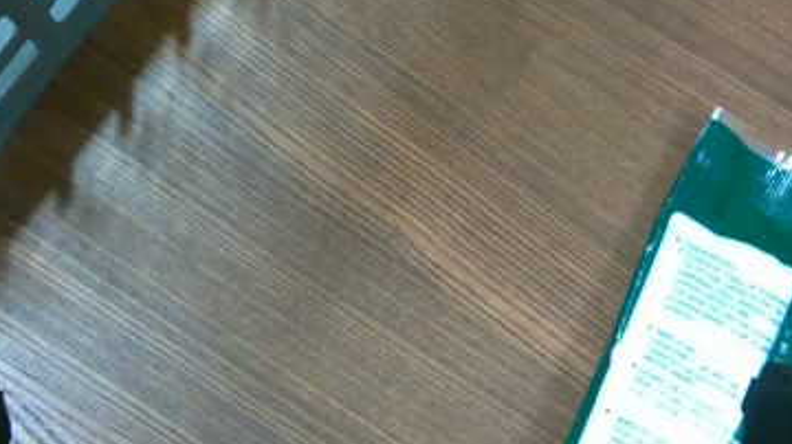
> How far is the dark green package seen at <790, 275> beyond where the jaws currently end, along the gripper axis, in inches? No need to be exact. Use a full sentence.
The remaining forward travel before the fingers are even with the dark green package seen at <790, 275> is 6 inches.
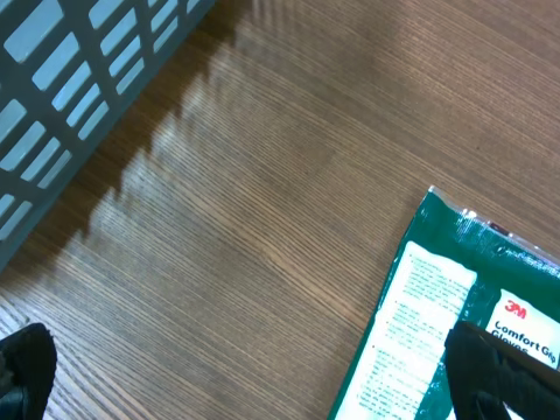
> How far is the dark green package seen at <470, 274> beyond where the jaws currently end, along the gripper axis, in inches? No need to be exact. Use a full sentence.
The remaining forward travel before the fingers are even with the dark green package seen at <470, 274> is 6 inches.
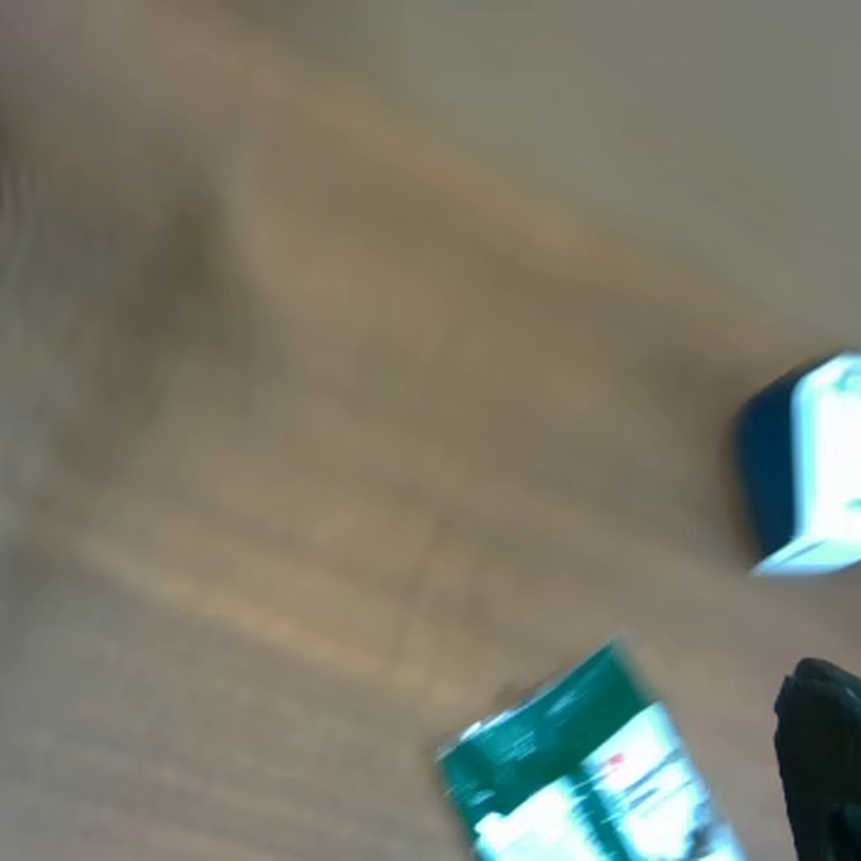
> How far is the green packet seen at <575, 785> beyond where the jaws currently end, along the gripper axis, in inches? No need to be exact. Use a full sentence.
The remaining forward travel before the fingers are even with the green packet seen at <575, 785> is 8 inches.
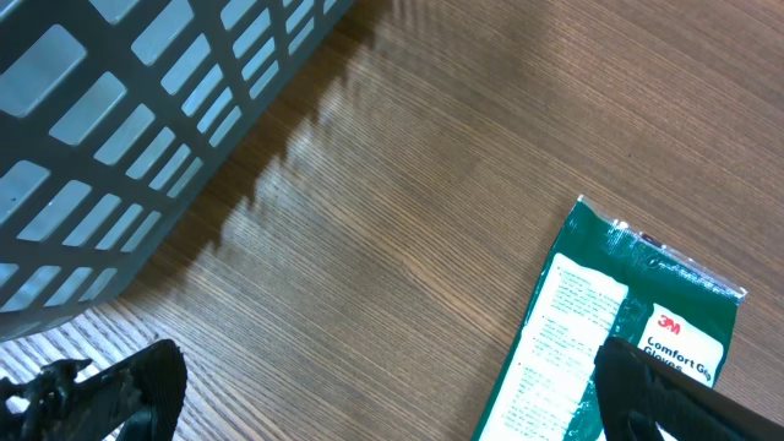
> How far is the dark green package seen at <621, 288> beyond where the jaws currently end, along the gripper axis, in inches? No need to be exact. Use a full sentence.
The remaining forward travel before the fingers are even with the dark green package seen at <621, 288> is 6 inches.
